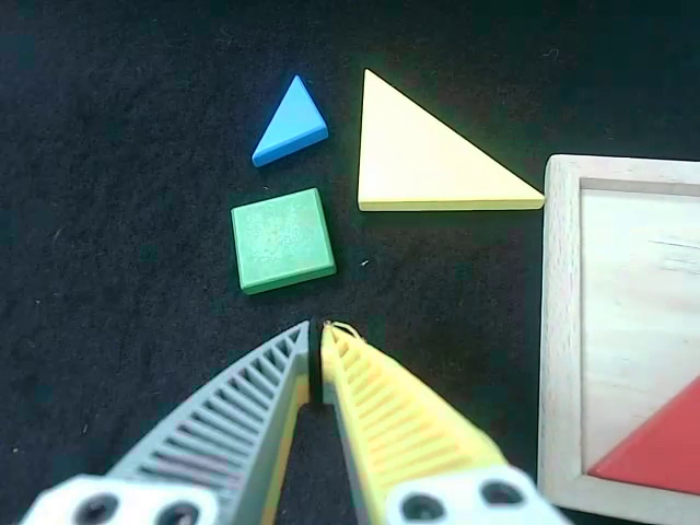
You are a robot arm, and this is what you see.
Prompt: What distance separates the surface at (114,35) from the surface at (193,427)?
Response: About 0.235 meters, straight-line.

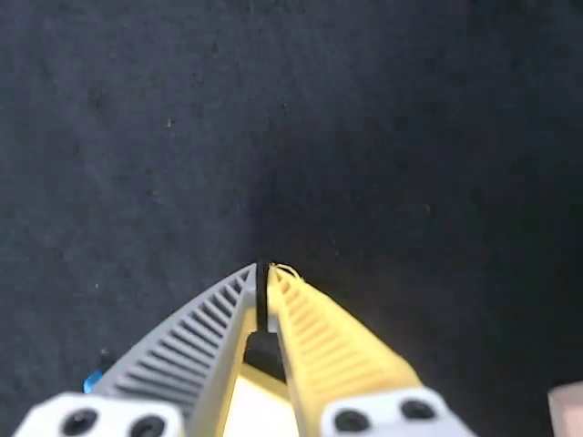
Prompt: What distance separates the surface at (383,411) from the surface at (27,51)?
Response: About 0.121 meters, straight-line.

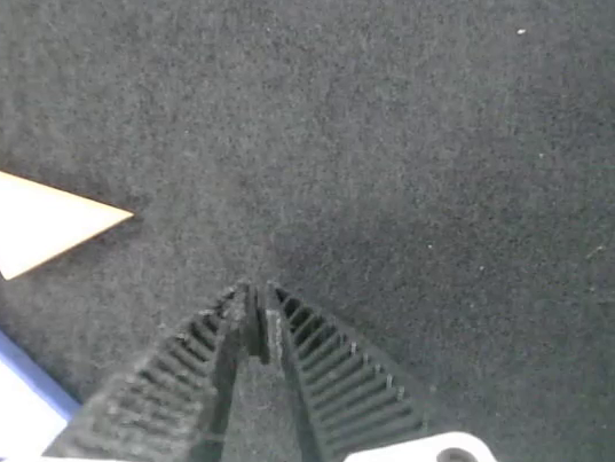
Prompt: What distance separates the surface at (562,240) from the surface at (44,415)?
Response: About 0.142 meters, straight-line.

